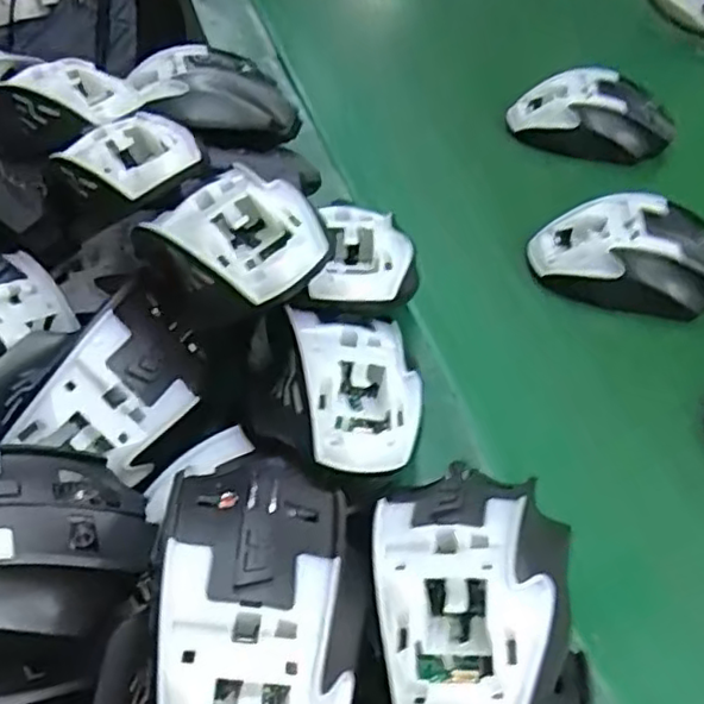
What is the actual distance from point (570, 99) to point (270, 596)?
17.59 inches

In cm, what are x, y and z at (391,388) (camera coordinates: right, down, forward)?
(1.6, 1.5, 31.0)

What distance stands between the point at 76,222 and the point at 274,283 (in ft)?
0.41

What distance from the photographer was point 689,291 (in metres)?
0.42

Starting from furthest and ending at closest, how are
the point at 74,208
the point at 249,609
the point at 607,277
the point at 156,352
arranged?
the point at 607,277 → the point at 74,208 → the point at 156,352 → the point at 249,609

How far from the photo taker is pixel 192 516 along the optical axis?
0.24 meters

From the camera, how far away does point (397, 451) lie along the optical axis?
294mm

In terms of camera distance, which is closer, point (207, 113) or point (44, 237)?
point (44, 237)

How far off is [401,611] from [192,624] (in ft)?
0.22

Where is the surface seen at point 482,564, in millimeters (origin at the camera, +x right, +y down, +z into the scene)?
(42, 68, 241)

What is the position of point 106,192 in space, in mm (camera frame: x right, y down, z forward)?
(-107, -70, 327)

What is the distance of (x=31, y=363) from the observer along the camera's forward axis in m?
0.30

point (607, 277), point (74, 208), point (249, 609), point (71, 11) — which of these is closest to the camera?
point (249, 609)

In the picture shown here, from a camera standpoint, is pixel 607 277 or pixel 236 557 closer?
pixel 236 557

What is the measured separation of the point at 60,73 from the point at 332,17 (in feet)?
1.98

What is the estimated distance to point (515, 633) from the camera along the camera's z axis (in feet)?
0.75

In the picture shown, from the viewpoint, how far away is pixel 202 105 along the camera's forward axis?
44.8cm

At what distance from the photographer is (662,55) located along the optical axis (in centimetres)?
74.4

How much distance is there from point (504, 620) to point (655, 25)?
2.285ft

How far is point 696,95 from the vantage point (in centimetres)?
73.3

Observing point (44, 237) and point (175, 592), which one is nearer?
point (175, 592)

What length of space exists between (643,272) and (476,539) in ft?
0.77

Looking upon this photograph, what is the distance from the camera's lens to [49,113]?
0.38m
